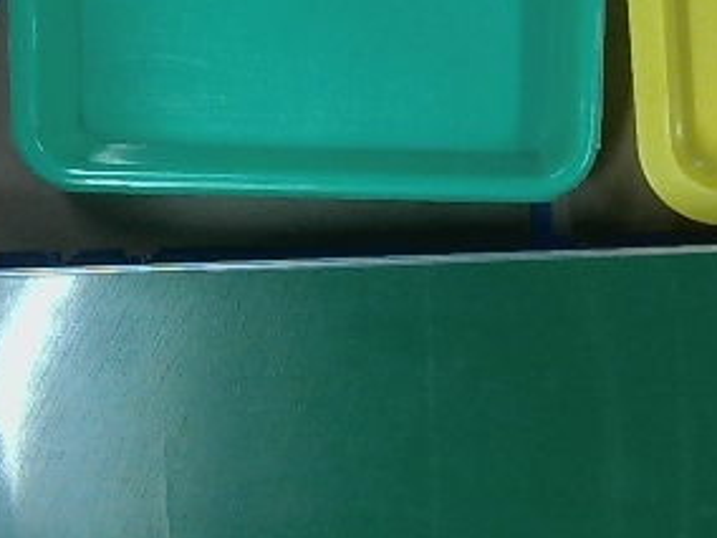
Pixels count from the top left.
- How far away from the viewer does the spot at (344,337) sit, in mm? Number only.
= 469
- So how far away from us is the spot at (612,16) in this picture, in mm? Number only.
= 510
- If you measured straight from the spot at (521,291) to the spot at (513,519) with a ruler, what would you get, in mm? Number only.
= 93
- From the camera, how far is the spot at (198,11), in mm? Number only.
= 528
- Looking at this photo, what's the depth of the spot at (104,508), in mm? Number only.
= 488
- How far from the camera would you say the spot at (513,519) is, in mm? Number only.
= 470
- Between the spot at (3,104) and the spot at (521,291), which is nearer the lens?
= spot at (521,291)
